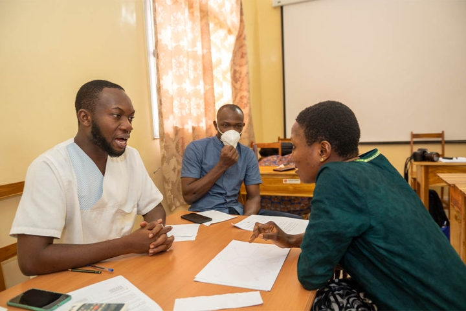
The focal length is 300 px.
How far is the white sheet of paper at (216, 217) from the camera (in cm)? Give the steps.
Edge pixels: (203, 223), (236, 216)
Actual span parallel to the image plane ≈ 18.1 cm
Span in pixels = √((236 − 203)² + (223 − 216)²) = 34 px
Distance from the camera = focal length × actual span ÷ span in pixels = 300 × 18.1 ÷ 34 = 159.7 cm
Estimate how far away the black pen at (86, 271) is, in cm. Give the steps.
Edge pixels: (68, 269), (101, 272)
Actual span parallel to the image plane ≈ 10.9 cm
Span in pixels = √((101 − 68)² + (272 − 269)²) = 33 px
Distance from the camera = focal length × actual span ÷ span in pixels = 300 × 10.9 ÷ 33 = 99.1 cm
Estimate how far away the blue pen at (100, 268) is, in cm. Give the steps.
Edge pixels: (87, 265), (113, 271)
Actual span parallel to the image plane ≈ 9.2 cm
Span in pixels = √((113 − 87)² + (271 − 265)²) = 27 px
Distance from the camera = focal length × actual span ÷ span in pixels = 300 × 9.2 ÷ 27 = 102.2 cm
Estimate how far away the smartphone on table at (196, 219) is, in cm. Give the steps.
Edge pixels: (180, 216), (212, 219)
Actual span parallel to the image plane ≈ 16.0 cm
Span in pixels = √((212 − 180)² + (219 − 216)²) = 32 px
Distance from the camera = focal length × actual span ÷ span in pixels = 300 × 16.0 ÷ 32 = 150.0 cm
